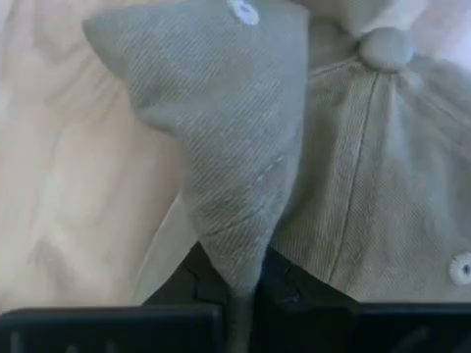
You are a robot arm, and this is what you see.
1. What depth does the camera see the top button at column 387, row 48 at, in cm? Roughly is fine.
Approx. 14 cm.
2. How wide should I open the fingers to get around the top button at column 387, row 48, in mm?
Approx. 24 mm.
